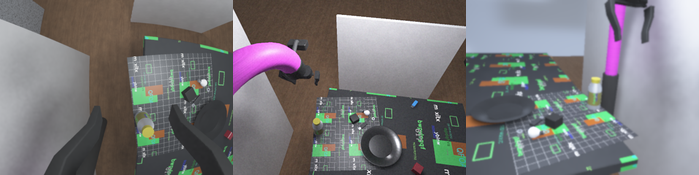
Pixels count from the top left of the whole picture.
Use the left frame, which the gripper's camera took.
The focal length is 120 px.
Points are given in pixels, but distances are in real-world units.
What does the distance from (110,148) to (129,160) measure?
10.34 inches

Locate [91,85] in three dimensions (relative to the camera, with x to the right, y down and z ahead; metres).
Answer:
(-0.220, -0.014, 1.069)

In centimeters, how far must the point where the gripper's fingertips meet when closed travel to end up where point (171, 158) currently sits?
41.8

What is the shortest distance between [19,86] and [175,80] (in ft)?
1.558

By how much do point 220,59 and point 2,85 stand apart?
0.696 metres

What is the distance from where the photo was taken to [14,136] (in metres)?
0.234

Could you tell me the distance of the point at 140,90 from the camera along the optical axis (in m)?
0.373

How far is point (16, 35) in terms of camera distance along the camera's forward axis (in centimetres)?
23.5

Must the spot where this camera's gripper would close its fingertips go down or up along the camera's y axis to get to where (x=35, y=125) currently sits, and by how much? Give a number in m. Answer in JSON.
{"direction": "down", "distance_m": 0.095}

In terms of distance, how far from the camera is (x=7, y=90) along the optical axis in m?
0.224

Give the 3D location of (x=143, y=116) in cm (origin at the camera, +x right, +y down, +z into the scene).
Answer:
(7.4, 8.2, 32.8)

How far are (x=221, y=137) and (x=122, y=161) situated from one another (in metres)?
1.054

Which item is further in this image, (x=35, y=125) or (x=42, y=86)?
(x=42, y=86)

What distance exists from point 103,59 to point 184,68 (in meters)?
0.776

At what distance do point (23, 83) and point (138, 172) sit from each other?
1.742 feet

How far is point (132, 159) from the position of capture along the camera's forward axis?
1.158 metres

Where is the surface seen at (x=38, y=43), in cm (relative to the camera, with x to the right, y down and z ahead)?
(-26.8, -14.7, 34.4)

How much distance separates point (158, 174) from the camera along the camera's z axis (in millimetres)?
420

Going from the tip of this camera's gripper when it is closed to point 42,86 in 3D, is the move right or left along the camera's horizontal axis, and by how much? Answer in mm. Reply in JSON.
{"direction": "left", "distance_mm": 293}

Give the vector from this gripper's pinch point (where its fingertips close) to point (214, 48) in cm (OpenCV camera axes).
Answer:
(34.4, -17.9, 20.1)

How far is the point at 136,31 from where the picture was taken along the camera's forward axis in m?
0.987

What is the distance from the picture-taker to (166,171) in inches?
16.39

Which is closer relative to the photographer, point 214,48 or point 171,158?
point 214,48

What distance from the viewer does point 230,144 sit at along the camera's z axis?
391mm
